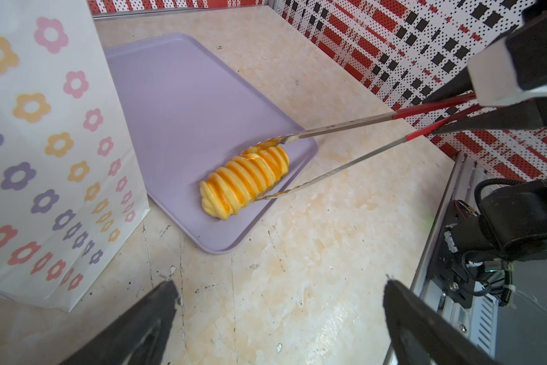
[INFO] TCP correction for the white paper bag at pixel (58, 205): 13.7 cm left, then 0.9 cm up
